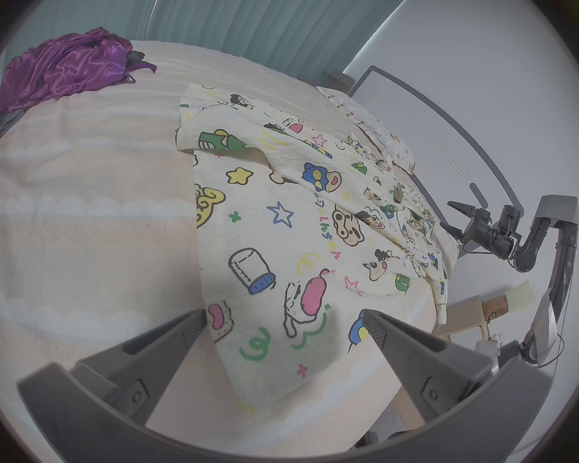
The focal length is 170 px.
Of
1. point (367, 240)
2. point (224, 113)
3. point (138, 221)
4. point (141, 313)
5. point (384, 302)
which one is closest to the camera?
point (141, 313)

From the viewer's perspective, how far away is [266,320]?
0.310 ft

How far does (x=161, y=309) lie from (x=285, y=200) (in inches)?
5.02

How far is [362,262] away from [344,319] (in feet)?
0.23

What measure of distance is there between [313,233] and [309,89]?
110.7cm

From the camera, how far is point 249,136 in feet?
0.43

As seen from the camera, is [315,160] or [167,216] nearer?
[167,216]

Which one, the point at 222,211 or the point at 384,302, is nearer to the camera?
the point at 222,211

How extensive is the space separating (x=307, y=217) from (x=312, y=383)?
0.448 feet

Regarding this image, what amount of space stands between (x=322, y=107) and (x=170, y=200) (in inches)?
30.39

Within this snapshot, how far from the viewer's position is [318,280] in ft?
0.43

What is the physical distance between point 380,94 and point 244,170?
145.2cm

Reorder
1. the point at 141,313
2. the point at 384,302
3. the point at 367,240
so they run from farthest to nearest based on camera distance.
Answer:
1. the point at 367,240
2. the point at 384,302
3. the point at 141,313

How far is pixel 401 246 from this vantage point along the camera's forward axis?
230 mm

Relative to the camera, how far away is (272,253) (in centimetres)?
12.3

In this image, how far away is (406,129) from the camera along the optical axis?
2.810 ft

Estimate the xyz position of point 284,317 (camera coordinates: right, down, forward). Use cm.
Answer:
(-0.3, 5.6, 10.1)

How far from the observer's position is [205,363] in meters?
0.07

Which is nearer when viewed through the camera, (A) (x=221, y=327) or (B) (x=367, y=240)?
(A) (x=221, y=327)

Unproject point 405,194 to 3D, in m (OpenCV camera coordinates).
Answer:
(0.308, -0.099, 0.387)

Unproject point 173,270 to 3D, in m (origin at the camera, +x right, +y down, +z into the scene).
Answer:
(-0.068, 0.023, 0.083)

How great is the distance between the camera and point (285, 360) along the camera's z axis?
8.5cm

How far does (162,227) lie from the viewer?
92mm
